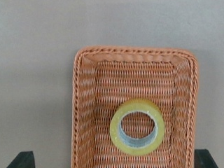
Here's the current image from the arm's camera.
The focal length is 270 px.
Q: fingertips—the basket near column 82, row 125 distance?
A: Looks like 41.0 centimetres.
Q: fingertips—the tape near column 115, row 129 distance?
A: Looks like 40.0 centimetres.
